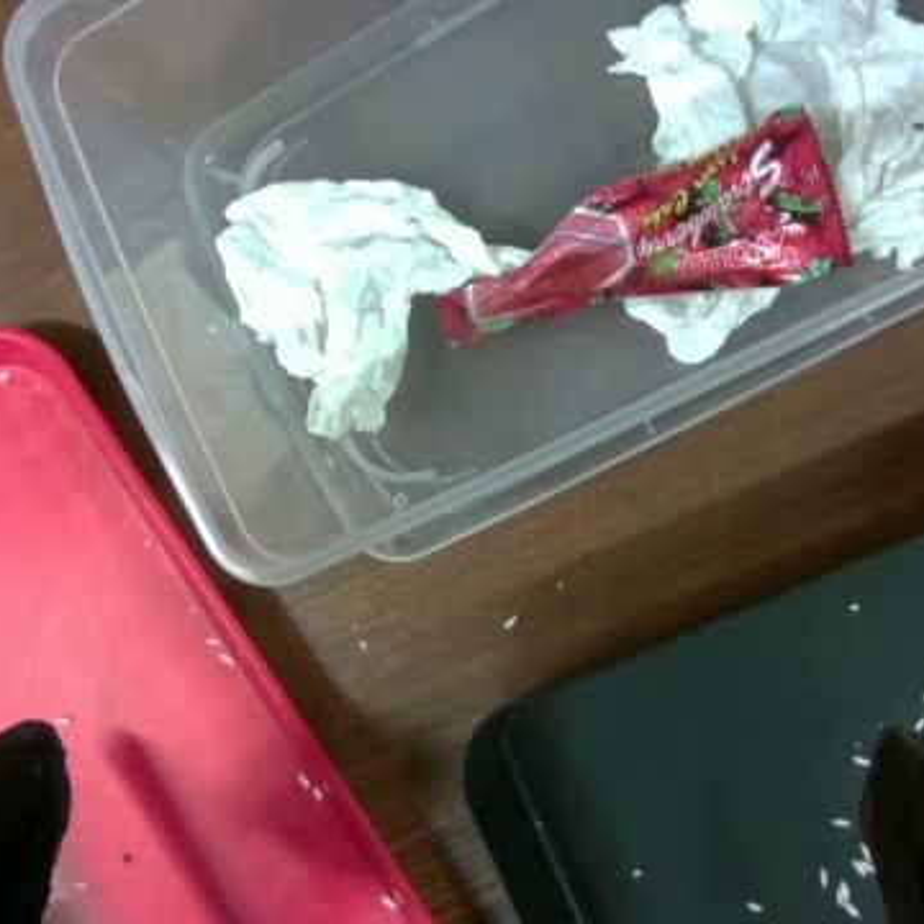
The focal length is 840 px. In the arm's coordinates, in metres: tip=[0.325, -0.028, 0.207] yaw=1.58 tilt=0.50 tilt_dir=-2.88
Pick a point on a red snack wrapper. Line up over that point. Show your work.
Red snack wrapper: at (725, 219)
Spot straight below the gripper: (545, 585)
Offset right in the image ≈ 0.059 m
Offset up in the image ≈ 0.123 m
Image right, in the arm's axes = (cos(yaw), sin(yaw)) = (cos(1.58), sin(1.58)) = (-0.009, 1.000)
Image up, in the arm's axes = (-sin(yaw), cos(yaw)) = (-1.000, -0.009)
Move = offset right × image right + offset up × image up = 0.059 × (-0.009, 1.000) + 0.123 × (-1.000, -0.009) = (-0.124, 0.058) m
Goal = tip + move = (0.325, -0.028) + (-0.124, 0.058) = (0.201, 0.030) m
Length of the move = √((-0.124)² + 0.058²) = 0.137 m
Lined up before moving (within 0.02 m)? 0.137 ≥ 0.02, so no
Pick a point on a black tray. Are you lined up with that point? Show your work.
Black tray: at (663, 778)
Spot straight below the gripper: (545, 585)
Offset right in the image ≈ 0.042 m
Offset up in the image ≈ -0.068 m
Image right, in the arm's axes = (cos(yaw), sin(yaw)) = (cos(1.58), sin(1.58)) = (-0.009, 1.000)
Image up, in the arm's axes = (-sin(yaw), cos(yaw)) = (-1.000, -0.009)
Move = offset right × image right + offset up × image up = 0.042 × (-0.009, 1.000) + (-0.068) × (-1.000, -0.009) = (0.068, 0.043) m
Goal = tip + move = (0.325, -0.028) + (0.068, 0.043) = (0.393, 0.015) m
Length of the move = √(0.068² + 0.043²) = 0.080 m
Lined up (within 0.02 m)? 0.080 ≥ 0.02, so no
